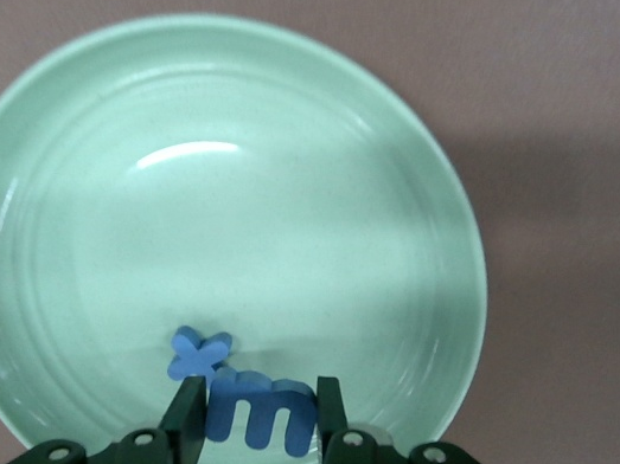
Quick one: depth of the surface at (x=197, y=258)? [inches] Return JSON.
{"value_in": 7.2}
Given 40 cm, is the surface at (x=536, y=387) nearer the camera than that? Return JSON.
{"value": true}
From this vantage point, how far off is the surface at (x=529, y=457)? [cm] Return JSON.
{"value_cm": 20.2}
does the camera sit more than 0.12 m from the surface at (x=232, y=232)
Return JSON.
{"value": true}
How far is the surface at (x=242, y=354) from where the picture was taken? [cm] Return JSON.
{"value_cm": 19.1}
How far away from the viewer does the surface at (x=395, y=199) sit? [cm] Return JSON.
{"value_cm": 17.0}
